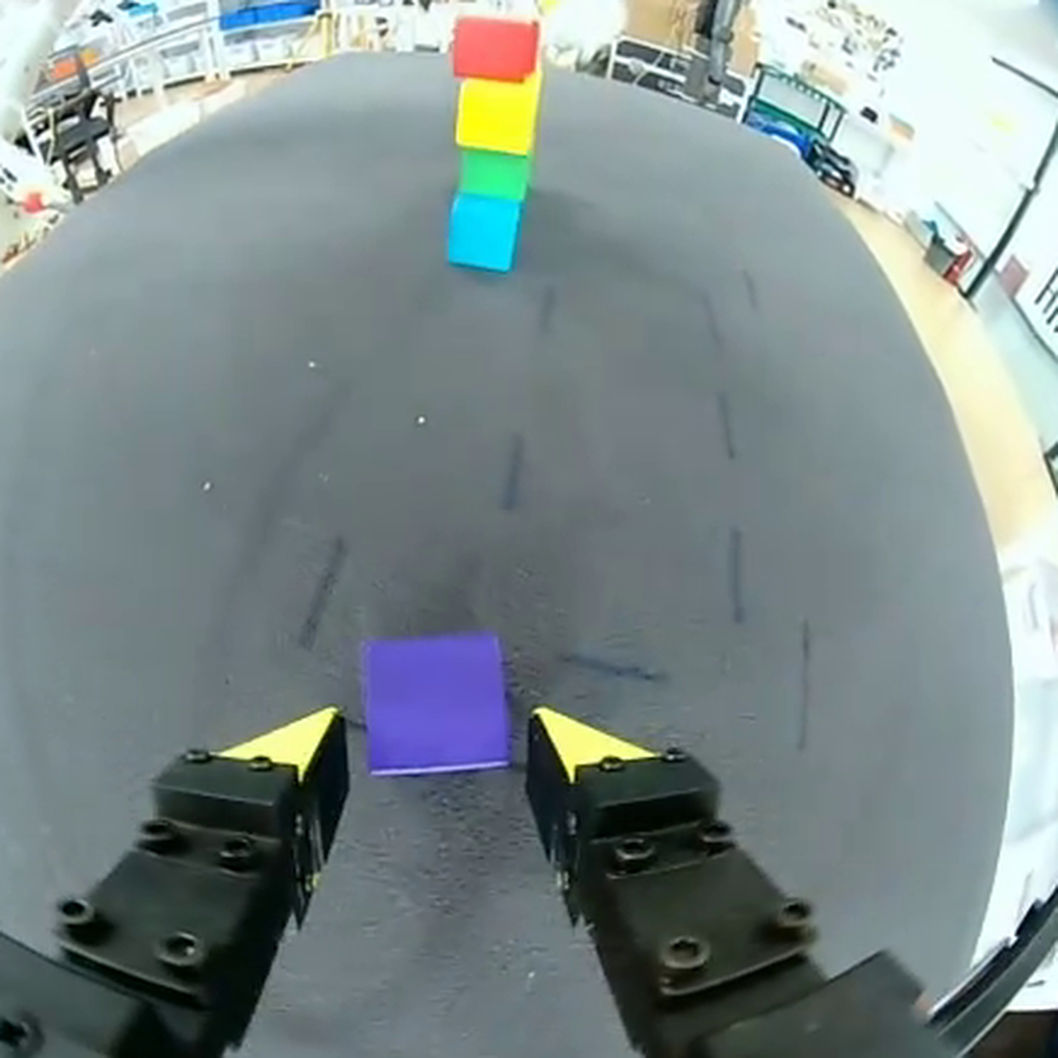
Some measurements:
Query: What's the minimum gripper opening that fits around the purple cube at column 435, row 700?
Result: 2.8 centimetres
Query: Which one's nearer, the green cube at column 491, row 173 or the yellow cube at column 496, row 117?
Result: the yellow cube
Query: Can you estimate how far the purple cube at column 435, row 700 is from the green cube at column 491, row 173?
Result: 20.9 centimetres
